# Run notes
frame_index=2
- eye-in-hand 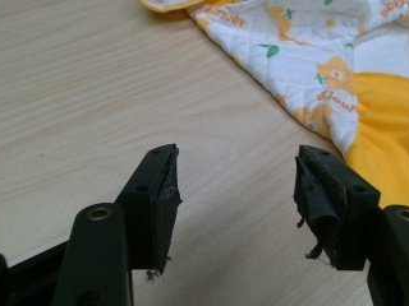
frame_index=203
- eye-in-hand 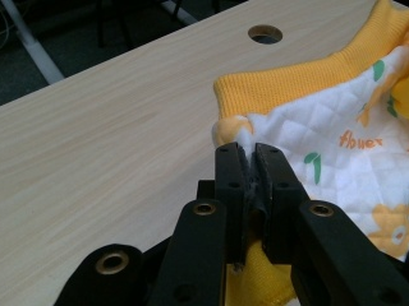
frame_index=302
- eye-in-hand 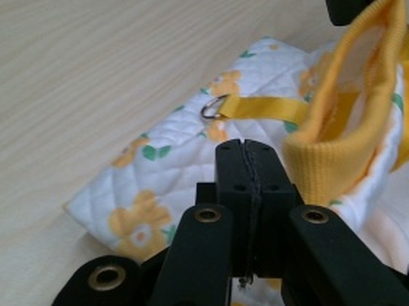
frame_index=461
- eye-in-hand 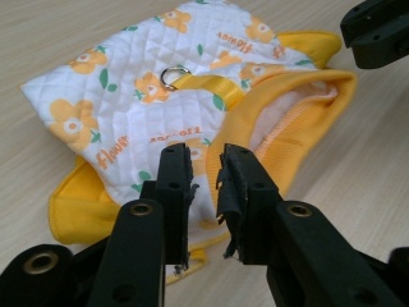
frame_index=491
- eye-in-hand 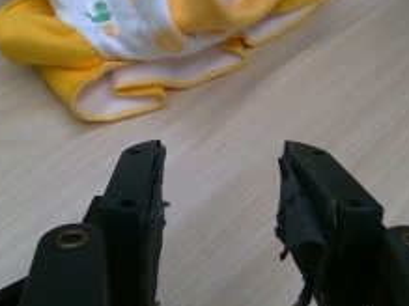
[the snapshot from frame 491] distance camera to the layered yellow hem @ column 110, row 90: 188 mm.
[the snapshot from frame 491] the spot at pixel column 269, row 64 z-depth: 223 mm.
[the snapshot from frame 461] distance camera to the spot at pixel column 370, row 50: 165 mm.
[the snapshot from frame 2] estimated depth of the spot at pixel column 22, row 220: 124 mm.
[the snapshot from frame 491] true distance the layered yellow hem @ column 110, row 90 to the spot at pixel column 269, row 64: 88 mm.
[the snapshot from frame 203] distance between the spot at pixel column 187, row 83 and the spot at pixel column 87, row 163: 144 mm.
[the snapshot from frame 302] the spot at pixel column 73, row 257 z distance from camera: 158 mm.
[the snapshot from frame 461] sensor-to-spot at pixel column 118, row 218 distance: 67 mm.
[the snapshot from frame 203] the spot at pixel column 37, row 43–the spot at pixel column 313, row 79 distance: 1605 mm.
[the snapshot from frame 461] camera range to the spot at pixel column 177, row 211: 78 mm.
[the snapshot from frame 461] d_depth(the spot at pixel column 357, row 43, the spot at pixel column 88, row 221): 43 mm.
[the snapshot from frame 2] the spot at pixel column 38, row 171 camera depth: 136 mm.
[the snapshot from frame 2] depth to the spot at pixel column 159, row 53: 183 mm.
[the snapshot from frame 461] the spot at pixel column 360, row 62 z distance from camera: 172 mm.
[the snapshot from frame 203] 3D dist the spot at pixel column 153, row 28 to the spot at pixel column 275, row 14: 1219 mm.
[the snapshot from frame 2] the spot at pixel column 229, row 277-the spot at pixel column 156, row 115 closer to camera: The spot at pixel column 229, row 277.
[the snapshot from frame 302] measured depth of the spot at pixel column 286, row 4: 331 mm.
